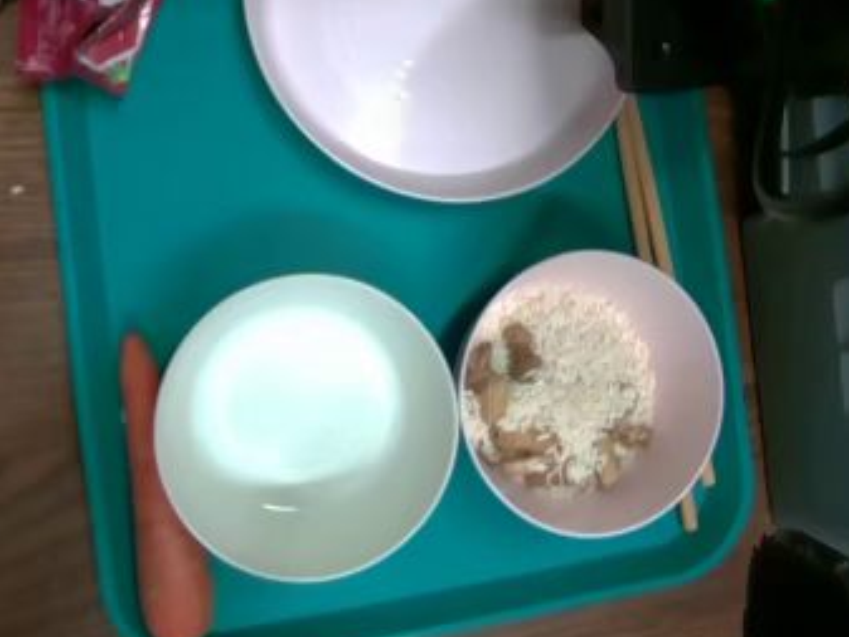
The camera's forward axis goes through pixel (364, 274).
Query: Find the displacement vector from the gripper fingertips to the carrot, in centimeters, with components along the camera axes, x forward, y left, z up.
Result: (23.4, 7.6, -8.2)
